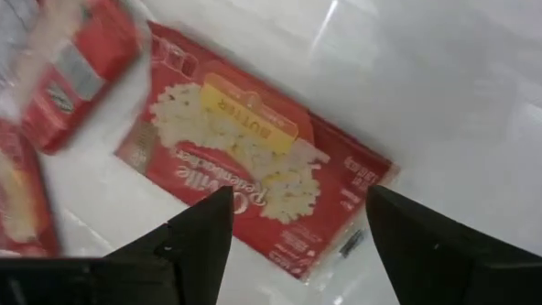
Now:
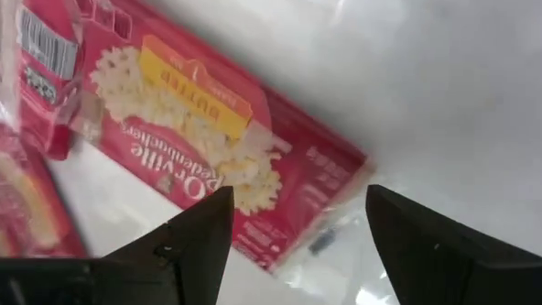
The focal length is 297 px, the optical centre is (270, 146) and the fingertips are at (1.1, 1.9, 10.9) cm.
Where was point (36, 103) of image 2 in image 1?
[47, 108]
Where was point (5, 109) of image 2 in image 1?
[12, 108]
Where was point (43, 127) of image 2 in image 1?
[45, 127]
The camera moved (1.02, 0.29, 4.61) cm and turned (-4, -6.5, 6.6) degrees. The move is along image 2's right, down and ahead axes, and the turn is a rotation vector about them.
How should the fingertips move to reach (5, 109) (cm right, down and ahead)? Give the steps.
In image 1: (12, 108)
Lens distortion: small
Without the rotation = (12, 108) rotated by (4, 6.5, -6.6) degrees = (61, 117)
Disparity in x = 61 - 5 = 56 px
Pixels from centre = 61 - 270 = -209 px
Depth = (focal length * move right - pixels from centre * move ahead) / disparity = (297 * 1.02 - (-209) * 4.61) / 56 = (302.94 - (-963.49)) / 56 = 1266.43 / 56 = 22.6 cm
Right of the camera ~ -20.4 cm
Down from the camera ~ -2.9 cm
Offset = (right, down, depth) - fingertips = (-20.4, -2.9, 22.6) - (1.1, 1.9, 10.9) = (-21.5, -4.8, 11.7) cm
Between the fingers? no
